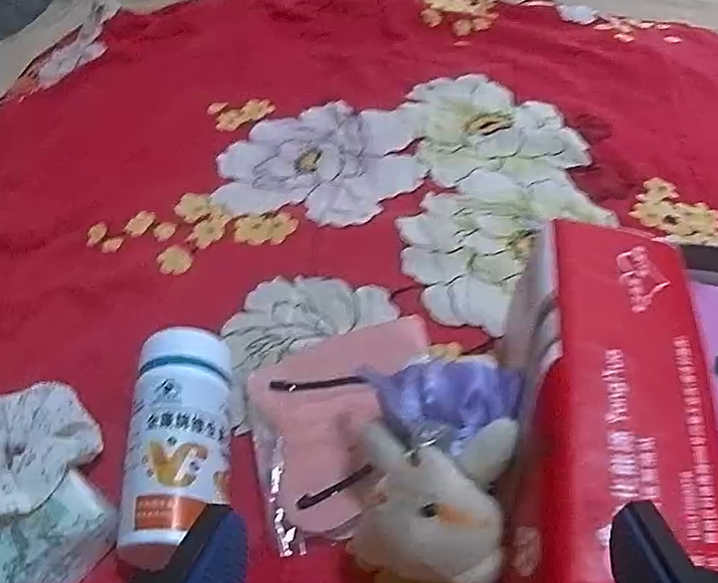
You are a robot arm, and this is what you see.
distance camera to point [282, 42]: 0.599 m
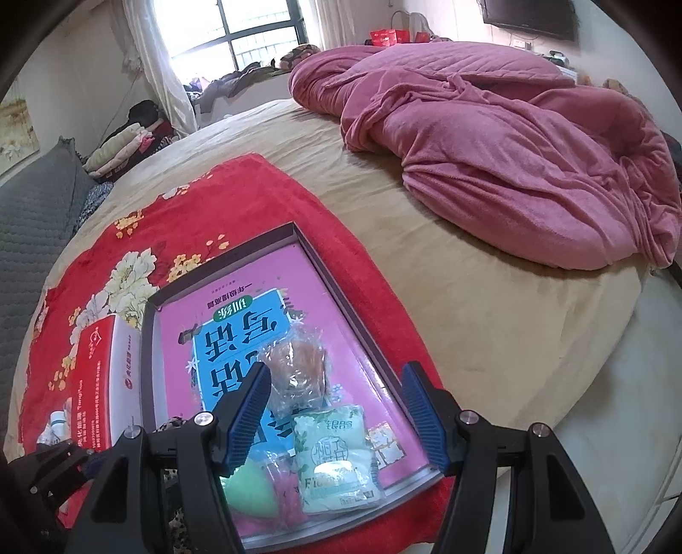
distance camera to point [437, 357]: 0.212 m
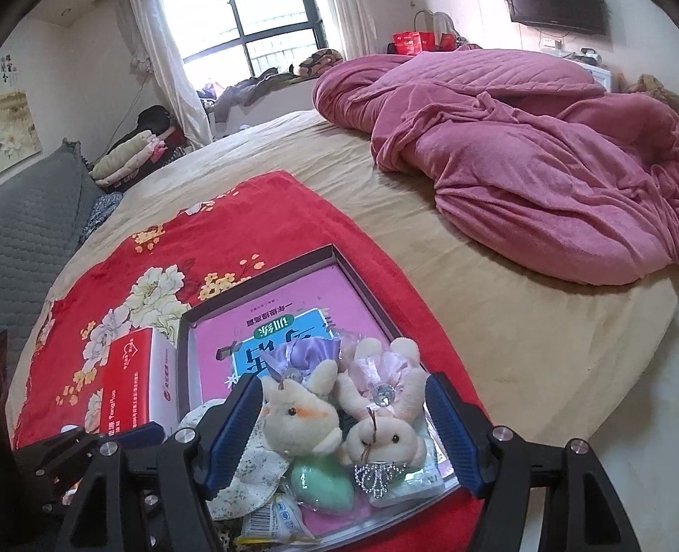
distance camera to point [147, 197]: 1.024 m
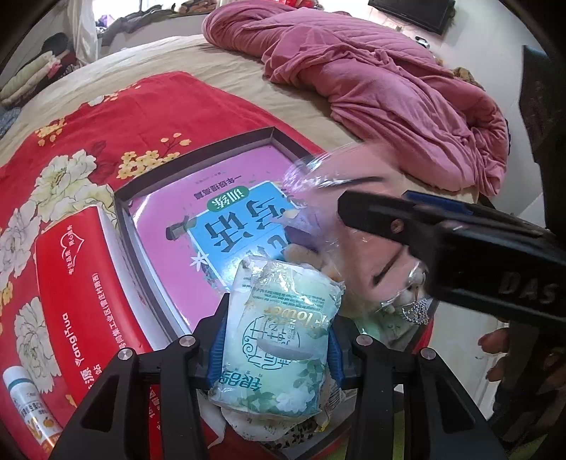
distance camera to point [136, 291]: 0.118 m
